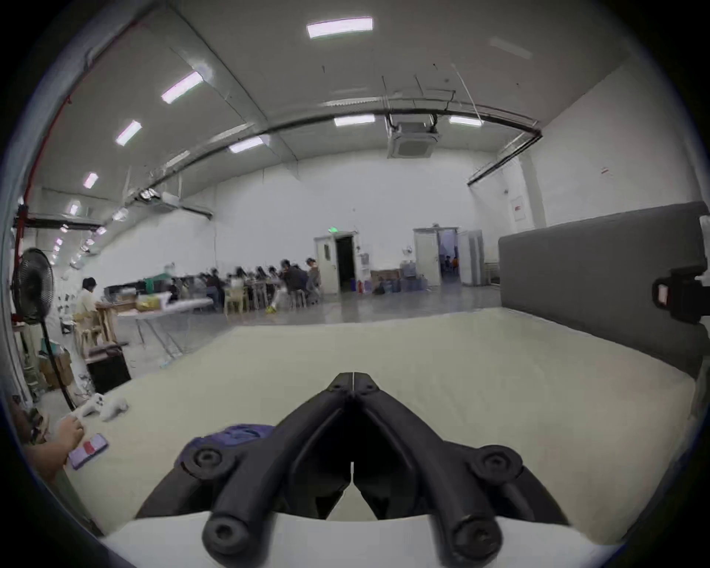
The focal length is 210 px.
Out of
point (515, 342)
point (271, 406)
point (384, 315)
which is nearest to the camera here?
point (271, 406)

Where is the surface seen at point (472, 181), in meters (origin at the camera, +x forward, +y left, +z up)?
(6.468, -4.374, 3.901)

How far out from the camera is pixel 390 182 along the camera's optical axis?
7023 mm

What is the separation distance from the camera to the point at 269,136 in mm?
4670

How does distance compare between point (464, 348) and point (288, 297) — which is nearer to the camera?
point (464, 348)

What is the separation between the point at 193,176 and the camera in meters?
6.010

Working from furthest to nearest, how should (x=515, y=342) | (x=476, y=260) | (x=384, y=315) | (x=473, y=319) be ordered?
(x=476, y=260)
(x=384, y=315)
(x=473, y=319)
(x=515, y=342)

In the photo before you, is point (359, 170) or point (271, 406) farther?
point (359, 170)

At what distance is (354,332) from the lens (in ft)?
3.771

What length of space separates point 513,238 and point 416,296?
448.1 cm

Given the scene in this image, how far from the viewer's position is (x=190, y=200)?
7314 mm

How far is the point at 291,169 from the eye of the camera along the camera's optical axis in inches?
255.98

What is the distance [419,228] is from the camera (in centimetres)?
710.4

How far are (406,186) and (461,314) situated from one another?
701.5 centimetres

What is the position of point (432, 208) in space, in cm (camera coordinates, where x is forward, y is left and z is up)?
(702.5, -280.6, 280.3)

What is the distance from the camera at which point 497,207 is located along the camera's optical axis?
6.821 m

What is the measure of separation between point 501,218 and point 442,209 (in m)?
2.671

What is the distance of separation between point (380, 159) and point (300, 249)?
14.858ft

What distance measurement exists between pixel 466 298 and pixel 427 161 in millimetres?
5631

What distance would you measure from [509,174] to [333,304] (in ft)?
27.530

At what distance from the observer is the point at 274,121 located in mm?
4425

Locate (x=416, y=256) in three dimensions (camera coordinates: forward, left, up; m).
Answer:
(7.187, -2.184, 1.027)
